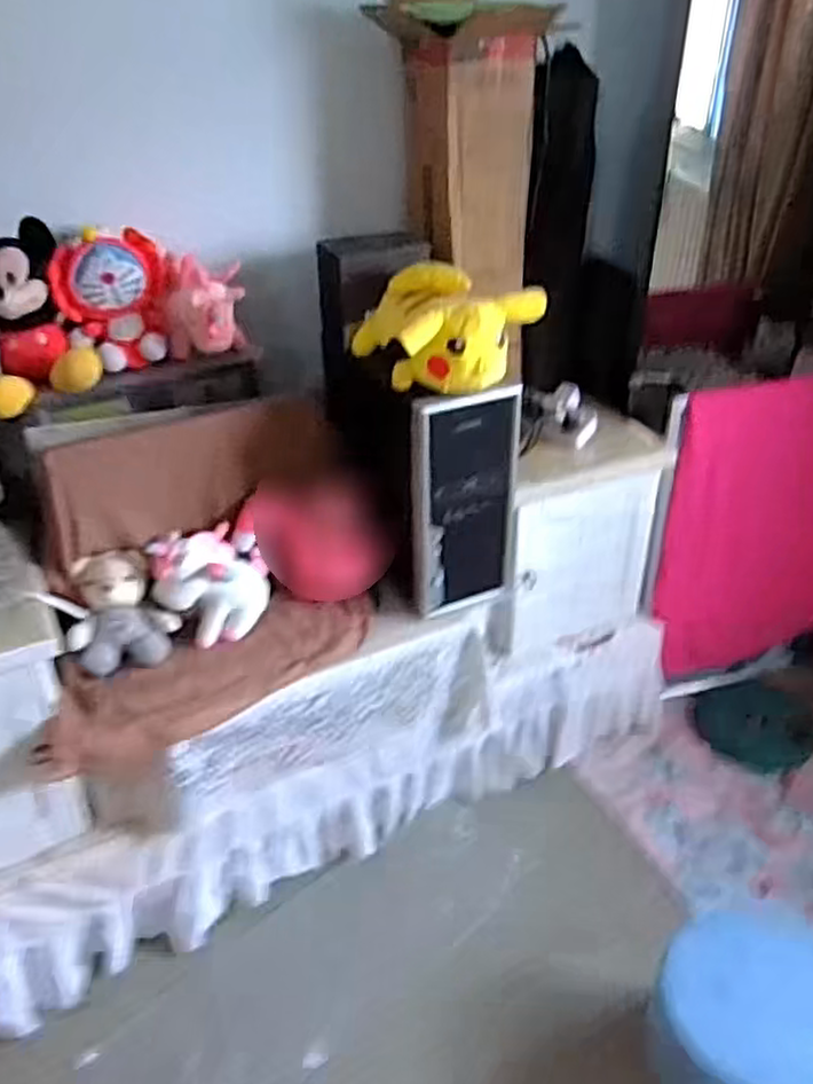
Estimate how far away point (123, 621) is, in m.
1.262
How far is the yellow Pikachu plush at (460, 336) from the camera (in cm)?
133.3
